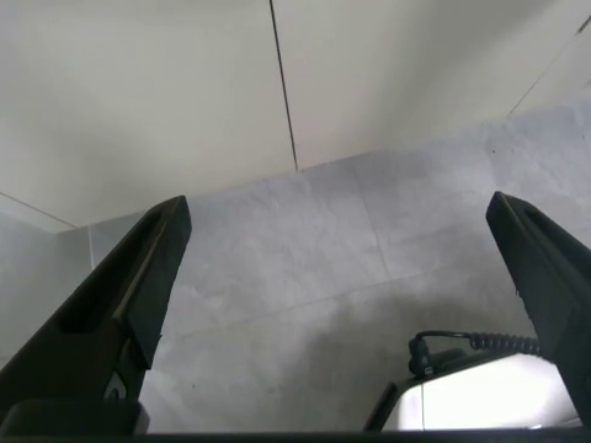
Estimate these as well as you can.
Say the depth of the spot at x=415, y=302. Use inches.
About 29.0 in.
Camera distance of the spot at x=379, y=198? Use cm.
About 80.8 cm.
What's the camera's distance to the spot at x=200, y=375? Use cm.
About 71.7 cm.
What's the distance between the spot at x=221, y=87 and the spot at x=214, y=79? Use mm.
About 19 mm.
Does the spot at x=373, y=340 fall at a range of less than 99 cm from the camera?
Yep.
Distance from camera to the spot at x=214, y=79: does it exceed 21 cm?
Yep.
